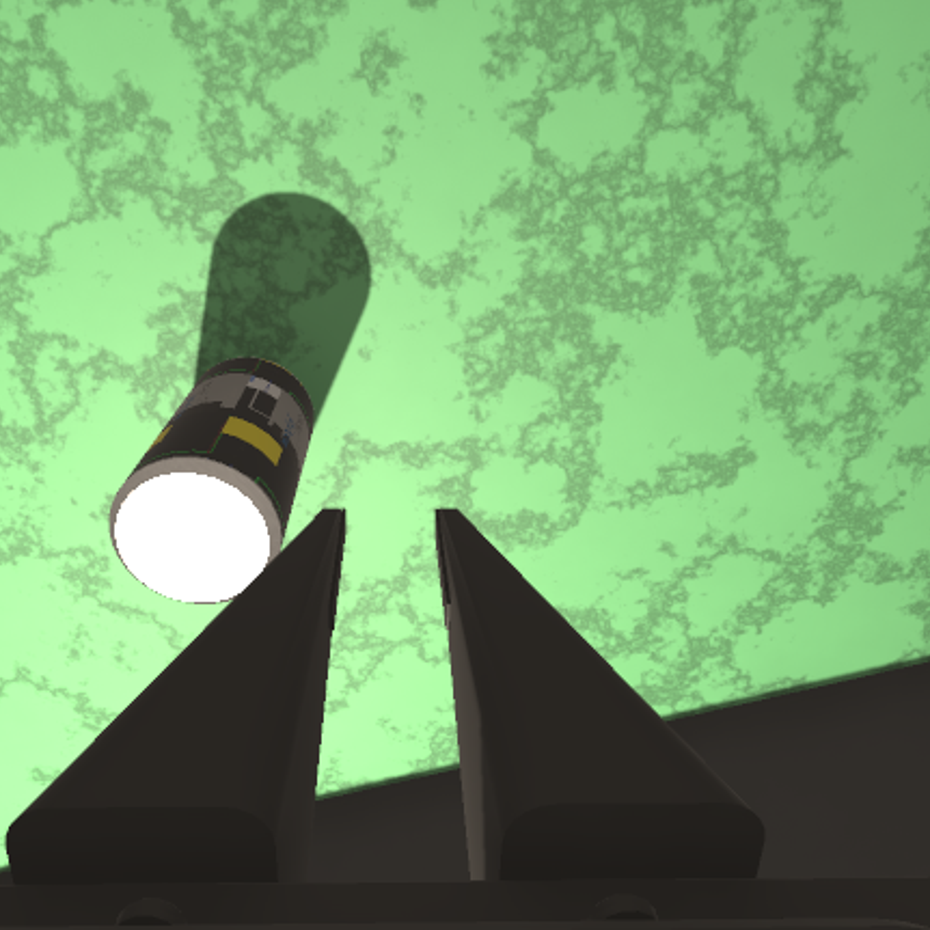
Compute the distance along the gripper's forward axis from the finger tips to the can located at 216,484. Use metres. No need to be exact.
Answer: 0.12 metres
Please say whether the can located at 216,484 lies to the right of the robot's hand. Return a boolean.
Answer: false
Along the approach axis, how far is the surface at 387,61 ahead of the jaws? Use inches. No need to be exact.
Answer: 9 inches
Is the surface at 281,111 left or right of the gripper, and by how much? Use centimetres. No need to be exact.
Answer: left: 5 centimetres
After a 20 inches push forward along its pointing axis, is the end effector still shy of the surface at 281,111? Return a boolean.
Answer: false
